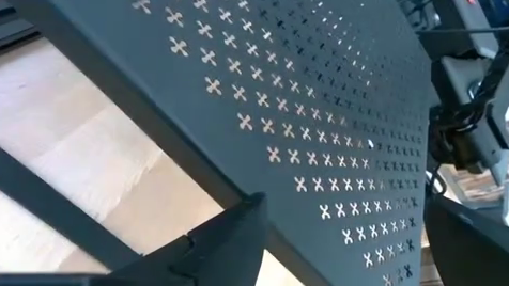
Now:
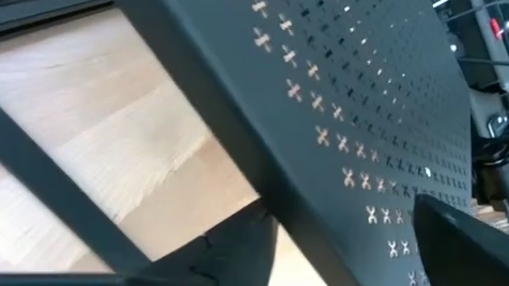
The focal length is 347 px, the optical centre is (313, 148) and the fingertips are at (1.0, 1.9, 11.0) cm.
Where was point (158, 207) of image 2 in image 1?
[137, 204]
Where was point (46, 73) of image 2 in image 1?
[13, 93]
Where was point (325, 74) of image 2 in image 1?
[248, 67]
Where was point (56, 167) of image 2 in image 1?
[35, 176]
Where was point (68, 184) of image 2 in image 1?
[50, 191]
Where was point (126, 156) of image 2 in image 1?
[102, 160]
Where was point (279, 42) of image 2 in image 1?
[198, 46]
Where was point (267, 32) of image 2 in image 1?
[184, 39]
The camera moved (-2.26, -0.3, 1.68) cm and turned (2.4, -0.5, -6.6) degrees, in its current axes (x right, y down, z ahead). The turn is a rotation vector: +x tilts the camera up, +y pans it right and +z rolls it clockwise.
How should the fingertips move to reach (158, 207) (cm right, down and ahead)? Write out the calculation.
Match in image 1: (137, 204)
Lens distortion: small
Corrected for the turn = (137, 204) rotated by (-2.4, 0.5, 6.6) degrees = (134, 198)
Parallax in x = 134 - 158 = -24 px
Pixels from centre = 134 - 313 = -179 px
Depth = (focal length * move right - pixels from centre * move ahead) / parallax = (347 * (-2.26) - (-179) * 1.68) / (-24) = (-784.22 - (-300.72)) / (-24) = -483.5 / (-24) = 20.1 cm
Right of the camera = (x - centre x) * depth / focal length = (158 - 313) * 20.1 / 347 = -9.0 cm
Down from the camera = (y - centre y) * depth / focal length = (207 - 148) * 20.1 / 347 = 3.4 cm
Offset = (right, down, depth) - fingertips = (-9.0, 3.4, 20.1) - (1.0, 1.9, 11.0) = (-10.0, 1.5, 9.1) cm
Would the fingertips close on that exact spot? no
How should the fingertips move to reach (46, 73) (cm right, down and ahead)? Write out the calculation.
Match in image 1: (13, 93)
Lens distortion: small
Corrected for the turn = (13, 93) rotated by (-2.4, 0.5, 6.6) degrees = (28, 75)
Parallax in x = 28 - 46 = -18 px
Pixels from centre = 28 - 313 = -285 px
Depth = (focal length * move right - pixels from centre * move ahead) / parallax = (347 * (-2.26) - (-285) * 1.68) / (-18) = (-784.22 - (-478.8)) / (-18) = -305.42 / (-18) = 17.0 cm
Right of the camera ~ -13.3 cm
Down from the camera ~ -3.7 cm
Offset = (right, down, depth) - fingertips = (-13.3, -3.7, 17.0) - (1.0, 1.9, 11.0) = (-14.3, -5.6, 6.0) cm
Would the fingertips close on that exact spot? no
